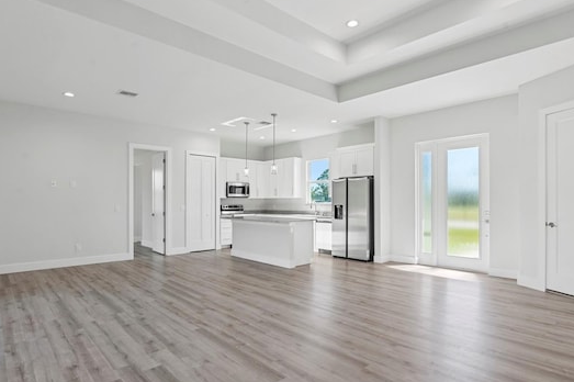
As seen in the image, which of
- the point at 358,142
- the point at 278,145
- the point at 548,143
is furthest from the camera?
the point at 278,145

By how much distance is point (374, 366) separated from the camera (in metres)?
2.44

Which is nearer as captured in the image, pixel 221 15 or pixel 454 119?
pixel 221 15

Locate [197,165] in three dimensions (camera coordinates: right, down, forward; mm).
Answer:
(-2152, -609, 8099)

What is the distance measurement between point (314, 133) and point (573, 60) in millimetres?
4958

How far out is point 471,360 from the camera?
2.55 meters

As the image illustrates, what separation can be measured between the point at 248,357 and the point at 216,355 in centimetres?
25

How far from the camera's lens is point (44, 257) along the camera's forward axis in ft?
19.1

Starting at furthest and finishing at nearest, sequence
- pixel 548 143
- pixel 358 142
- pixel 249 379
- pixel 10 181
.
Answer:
pixel 358 142
pixel 10 181
pixel 548 143
pixel 249 379

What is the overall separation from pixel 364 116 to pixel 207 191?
160 inches

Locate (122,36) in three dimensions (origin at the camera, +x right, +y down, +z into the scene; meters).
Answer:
(-1.68, -1.56, 3.47)

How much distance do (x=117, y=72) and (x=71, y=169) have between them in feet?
9.10

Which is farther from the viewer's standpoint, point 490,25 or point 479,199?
point 479,199

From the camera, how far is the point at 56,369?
92.9 inches

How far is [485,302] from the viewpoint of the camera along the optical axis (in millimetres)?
4042

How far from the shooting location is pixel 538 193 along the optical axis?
477 cm

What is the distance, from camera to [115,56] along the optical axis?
12.9 ft

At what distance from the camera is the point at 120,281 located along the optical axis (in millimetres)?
4987

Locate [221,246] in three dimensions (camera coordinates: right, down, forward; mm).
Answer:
(-1673, 1407, 8556)

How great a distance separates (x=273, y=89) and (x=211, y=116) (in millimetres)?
2070

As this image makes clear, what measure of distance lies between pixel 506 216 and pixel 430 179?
1386 millimetres

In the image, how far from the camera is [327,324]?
3289 millimetres

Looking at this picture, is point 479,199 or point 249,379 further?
point 479,199
